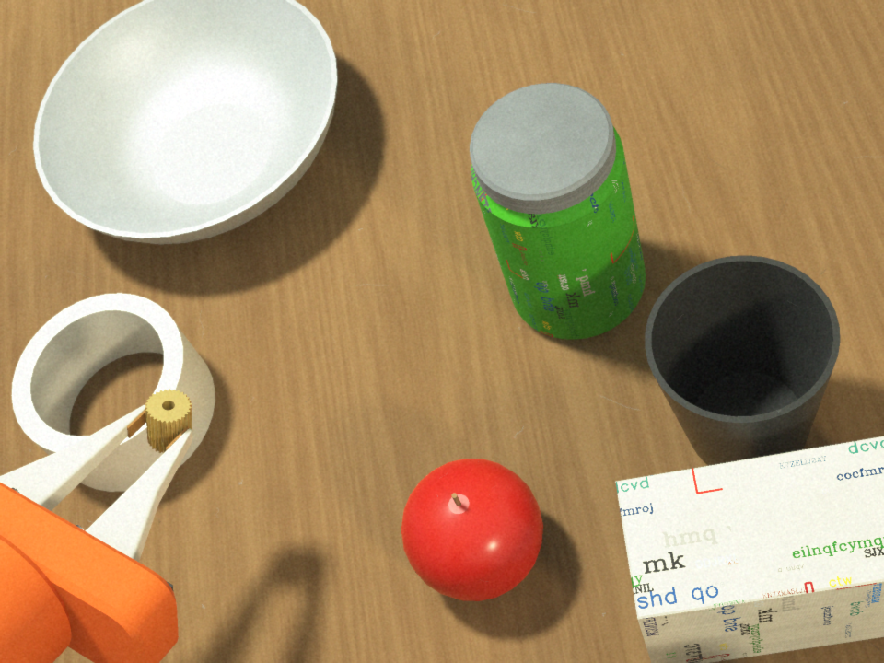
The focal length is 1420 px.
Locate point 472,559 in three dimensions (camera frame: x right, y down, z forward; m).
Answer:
(0.014, 0.104, 0.652)

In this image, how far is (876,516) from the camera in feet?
1.960

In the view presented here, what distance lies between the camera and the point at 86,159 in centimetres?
86.9

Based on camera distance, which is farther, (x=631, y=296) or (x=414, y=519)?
(x=631, y=296)

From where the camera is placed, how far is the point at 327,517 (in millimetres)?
739

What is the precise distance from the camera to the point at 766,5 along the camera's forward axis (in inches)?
33.17

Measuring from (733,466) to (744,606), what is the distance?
62 millimetres

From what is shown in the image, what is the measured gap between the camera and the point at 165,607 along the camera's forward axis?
56.8 centimetres

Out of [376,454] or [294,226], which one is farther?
[294,226]

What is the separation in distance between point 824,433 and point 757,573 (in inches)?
5.16

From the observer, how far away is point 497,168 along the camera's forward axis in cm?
65.9

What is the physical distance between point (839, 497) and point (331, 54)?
39.7 centimetres

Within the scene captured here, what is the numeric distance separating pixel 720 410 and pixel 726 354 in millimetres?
28

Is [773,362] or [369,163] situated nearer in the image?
[773,362]

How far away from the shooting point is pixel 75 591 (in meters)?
0.561

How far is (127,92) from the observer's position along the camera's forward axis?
894 millimetres

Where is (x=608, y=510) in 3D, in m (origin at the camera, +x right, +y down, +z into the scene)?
(0.083, 0.089, 0.707)
